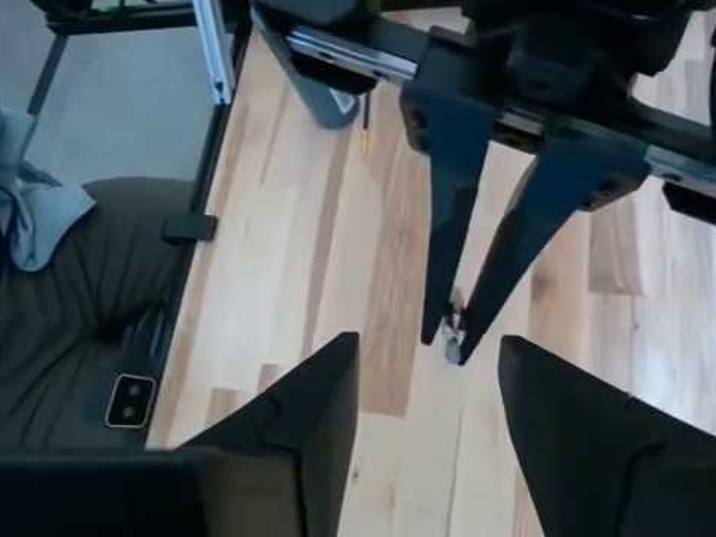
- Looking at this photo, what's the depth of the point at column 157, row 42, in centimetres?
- 182.4 centimetres
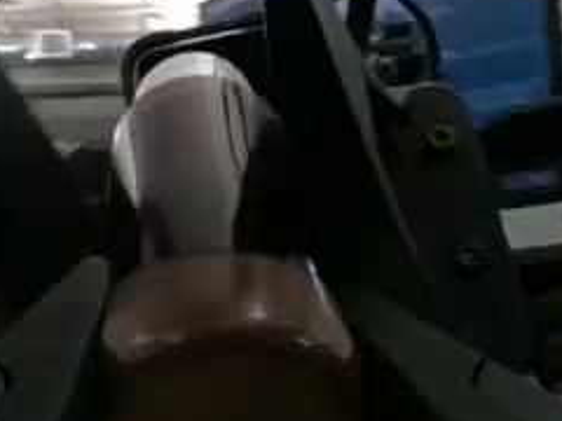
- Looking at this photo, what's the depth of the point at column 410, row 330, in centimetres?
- 8.8 centimetres
